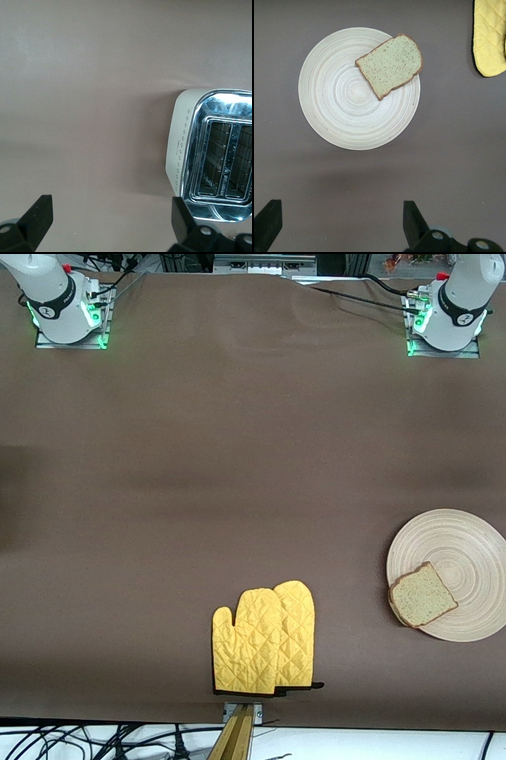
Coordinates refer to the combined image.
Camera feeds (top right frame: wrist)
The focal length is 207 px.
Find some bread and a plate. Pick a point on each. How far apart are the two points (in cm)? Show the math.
Bread: at (389, 65), depth ≈ 49.7 cm
Plate: at (345, 103), depth ≈ 54.0 cm
Gap across the image ≈ 14.0 cm
Depth gap = 54.0 - 49.7 = 4.3 cm
Straight-line distance = √(gap across the image² + depth gap²) = √(14.0² + 4.3²) = 14.6 cm
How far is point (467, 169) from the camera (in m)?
0.565
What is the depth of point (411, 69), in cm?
48.7
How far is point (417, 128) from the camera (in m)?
0.559
